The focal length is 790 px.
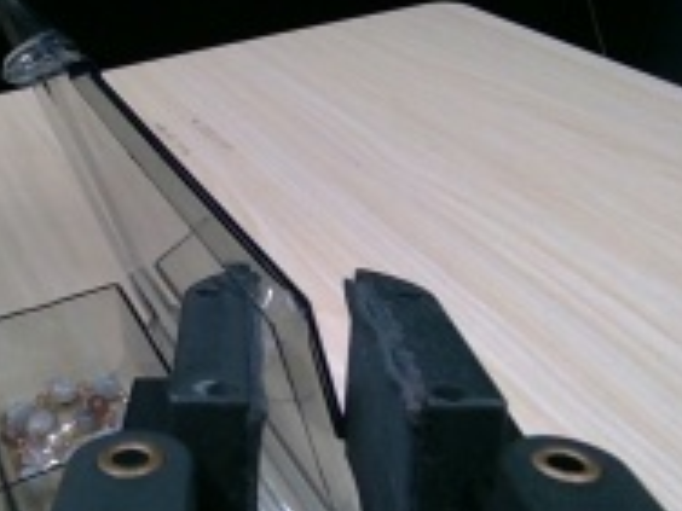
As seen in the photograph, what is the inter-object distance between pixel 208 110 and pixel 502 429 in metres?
0.480

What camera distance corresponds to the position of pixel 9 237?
392 mm

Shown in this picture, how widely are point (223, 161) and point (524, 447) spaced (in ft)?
1.359

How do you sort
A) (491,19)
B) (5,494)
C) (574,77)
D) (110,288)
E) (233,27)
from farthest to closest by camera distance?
(233,27)
(491,19)
(574,77)
(110,288)
(5,494)

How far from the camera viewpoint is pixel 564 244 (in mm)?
413

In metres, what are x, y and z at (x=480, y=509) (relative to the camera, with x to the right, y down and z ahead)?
(0.012, 0.023, 0.074)

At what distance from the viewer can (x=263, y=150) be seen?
19.06 inches

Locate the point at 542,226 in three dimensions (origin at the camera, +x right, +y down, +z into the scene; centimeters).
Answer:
(10.1, -1.5, 42.5)

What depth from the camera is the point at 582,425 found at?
30.9 centimetres

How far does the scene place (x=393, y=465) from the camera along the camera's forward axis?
78 millimetres

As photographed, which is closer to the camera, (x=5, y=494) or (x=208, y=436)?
(x=208, y=436)

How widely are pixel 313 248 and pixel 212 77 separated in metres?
0.234

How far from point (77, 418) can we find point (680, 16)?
1.411 m

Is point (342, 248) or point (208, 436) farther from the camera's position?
point (342, 248)

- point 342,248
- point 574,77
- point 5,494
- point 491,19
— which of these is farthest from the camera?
point 491,19

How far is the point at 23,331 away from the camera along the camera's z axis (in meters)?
0.274

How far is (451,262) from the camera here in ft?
1.290

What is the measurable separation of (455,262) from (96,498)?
1.117 feet

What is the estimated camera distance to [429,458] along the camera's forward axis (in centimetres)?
7.3

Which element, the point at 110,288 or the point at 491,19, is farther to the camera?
the point at 491,19

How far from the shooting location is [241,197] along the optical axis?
43.7 cm

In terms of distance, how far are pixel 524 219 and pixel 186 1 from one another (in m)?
0.813

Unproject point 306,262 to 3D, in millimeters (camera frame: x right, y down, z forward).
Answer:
(-18, 4, 387)
